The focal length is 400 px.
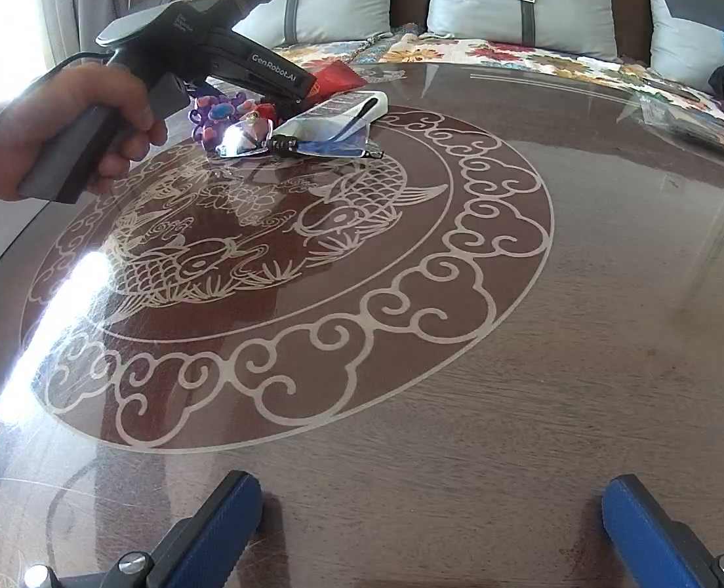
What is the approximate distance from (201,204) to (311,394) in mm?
173

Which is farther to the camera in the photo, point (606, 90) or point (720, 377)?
point (606, 90)

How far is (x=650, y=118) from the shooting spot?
317 mm

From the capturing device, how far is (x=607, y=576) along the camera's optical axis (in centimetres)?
7.7

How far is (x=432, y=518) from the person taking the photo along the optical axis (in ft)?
0.33

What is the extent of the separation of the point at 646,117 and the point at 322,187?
0.35m

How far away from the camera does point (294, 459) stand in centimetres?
12.0

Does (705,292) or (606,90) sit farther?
(606,90)

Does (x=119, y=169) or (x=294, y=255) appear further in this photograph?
(x=119, y=169)

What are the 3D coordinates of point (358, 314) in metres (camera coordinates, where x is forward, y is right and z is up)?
(0.160, -0.001, -0.008)

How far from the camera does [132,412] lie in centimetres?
14.1

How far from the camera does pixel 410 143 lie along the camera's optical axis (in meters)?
0.27

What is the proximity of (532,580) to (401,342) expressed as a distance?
0.09m

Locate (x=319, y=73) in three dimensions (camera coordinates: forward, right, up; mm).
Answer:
(315, -44, 194)

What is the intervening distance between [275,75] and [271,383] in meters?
0.21

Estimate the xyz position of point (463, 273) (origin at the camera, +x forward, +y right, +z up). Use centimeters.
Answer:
(17.0, 4.3, 0.9)

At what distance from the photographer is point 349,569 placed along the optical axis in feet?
0.30

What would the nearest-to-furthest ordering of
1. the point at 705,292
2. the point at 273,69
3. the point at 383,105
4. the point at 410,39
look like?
1. the point at 705,292
2. the point at 273,69
3. the point at 383,105
4. the point at 410,39

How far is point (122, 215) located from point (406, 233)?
222 millimetres

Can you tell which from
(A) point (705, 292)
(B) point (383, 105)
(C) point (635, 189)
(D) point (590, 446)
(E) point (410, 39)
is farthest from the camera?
(E) point (410, 39)

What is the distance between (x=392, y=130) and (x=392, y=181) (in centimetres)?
8.5

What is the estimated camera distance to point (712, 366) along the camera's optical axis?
11.8 centimetres

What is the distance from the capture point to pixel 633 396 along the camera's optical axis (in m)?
0.12
